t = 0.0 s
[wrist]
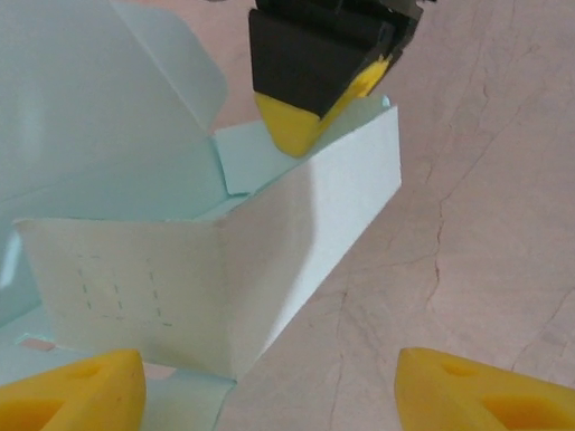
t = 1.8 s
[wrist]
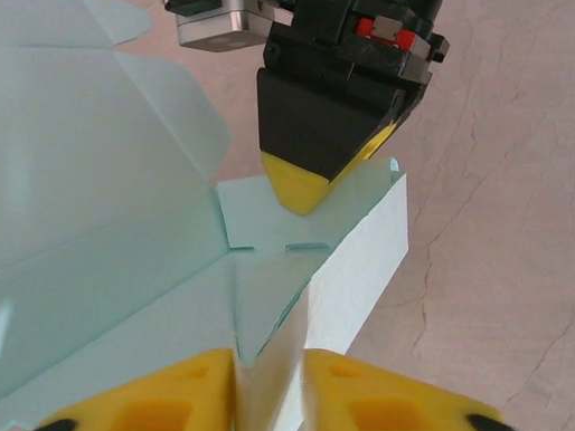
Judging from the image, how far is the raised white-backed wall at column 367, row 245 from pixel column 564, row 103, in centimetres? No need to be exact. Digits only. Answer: 25
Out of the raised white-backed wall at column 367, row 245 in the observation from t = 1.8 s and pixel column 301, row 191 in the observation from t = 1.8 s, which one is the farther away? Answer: pixel column 301, row 191 in the observation from t = 1.8 s
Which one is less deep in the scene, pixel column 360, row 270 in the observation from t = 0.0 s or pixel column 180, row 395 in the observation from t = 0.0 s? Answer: pixel column 180, row 395 in the observation from t = 0.0 s
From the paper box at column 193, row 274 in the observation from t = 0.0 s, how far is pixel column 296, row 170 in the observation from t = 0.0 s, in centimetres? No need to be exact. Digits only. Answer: 4
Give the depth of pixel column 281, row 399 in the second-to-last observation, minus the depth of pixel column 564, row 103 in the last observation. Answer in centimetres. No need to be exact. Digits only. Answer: -8
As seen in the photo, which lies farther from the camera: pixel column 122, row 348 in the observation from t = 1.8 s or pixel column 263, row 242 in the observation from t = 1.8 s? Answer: pixel column 263, row 242 in the observation from t = 1.8 s
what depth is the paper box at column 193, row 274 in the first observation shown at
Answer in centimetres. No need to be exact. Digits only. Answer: 10
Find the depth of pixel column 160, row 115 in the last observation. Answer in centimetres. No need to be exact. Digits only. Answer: 24
